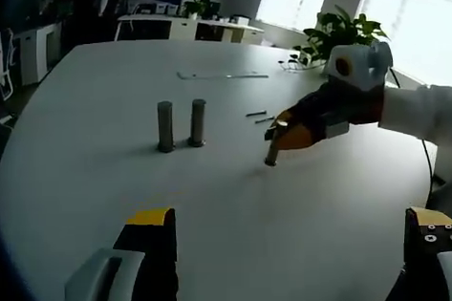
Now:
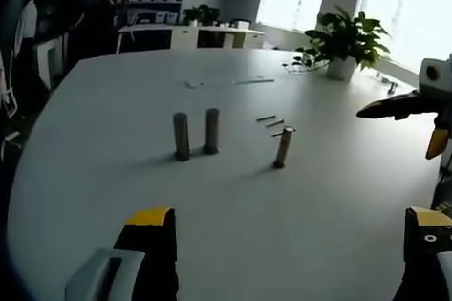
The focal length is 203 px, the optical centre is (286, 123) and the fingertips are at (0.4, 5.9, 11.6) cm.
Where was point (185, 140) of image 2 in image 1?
[169, 131]
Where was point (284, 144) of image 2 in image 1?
[275, 142]
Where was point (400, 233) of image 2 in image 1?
[397, 235]
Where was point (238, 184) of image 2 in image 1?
[222, 180]
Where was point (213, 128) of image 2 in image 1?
[199, 120]
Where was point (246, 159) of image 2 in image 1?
[232, 153]
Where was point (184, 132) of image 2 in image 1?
[168, 122]
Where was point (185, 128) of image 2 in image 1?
[170, 118]
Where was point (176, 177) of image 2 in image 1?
[160, 168]
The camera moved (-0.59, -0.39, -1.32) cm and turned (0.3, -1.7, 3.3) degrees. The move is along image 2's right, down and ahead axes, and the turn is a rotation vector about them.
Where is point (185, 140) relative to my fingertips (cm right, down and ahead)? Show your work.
Match in image 1: (169, 131)
Lens distortion: too large to triangulate
Depth ≈ 24.6 cm
Right of the camera ≈ -13.4 cm
Down from the camera ≈ 2.3 cm
Offset = (right, down, depth) - fingertips = (-13.4, 2.3, 24.6) - (0.4, 5.9, 11.6) = (-13.8, -3.6, 13.0) cm
Between the fingers? no
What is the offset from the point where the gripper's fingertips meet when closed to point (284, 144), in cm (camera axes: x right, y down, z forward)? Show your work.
Match in image 1: (275, 142)
Lens distortion: small
Corrected for the turn = (275, 142) rotated by (-0.3, 1.7, -3.3) degrees = (282, 143)
Parallax in x = 282 - 284 = -2 px, too small to triangulate
Depth ≈ 27.4 cm
Right of the camera = (x - centre x) * depth / focal length = (284 - 286) * 27.4 / 203 = -0.3 cm
Down from the camera = (y - centre y) * depth / focal length = (144 - 123) * 27.4 / 203 = 2.8 cm
Offset = (right, down, depth) - fingertips = (-0.3, 2.8, 27.4) - (0.4, 5.9, 11.6) = (-0.7, -3.1, 15.8) cm
Between the fingers? no
